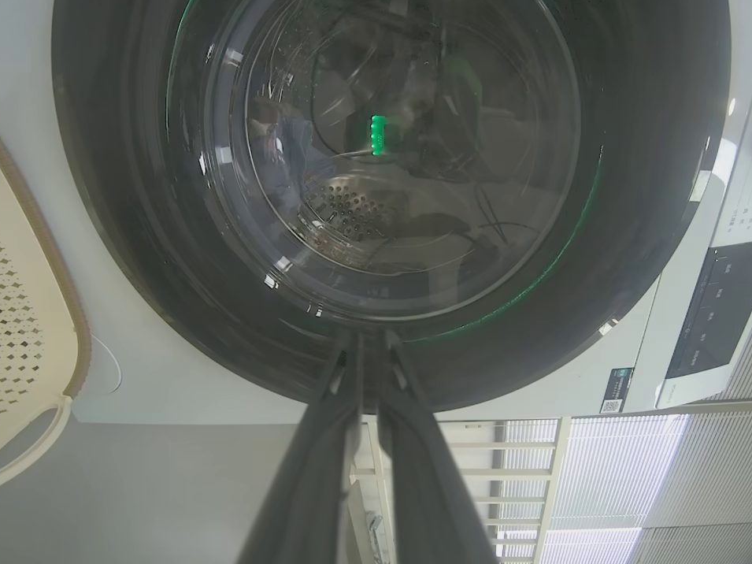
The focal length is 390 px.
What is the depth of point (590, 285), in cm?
33.6
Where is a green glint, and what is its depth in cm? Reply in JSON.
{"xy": [380, 129], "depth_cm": 35.8}
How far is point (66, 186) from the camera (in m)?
0.356
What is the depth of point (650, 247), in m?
0.310
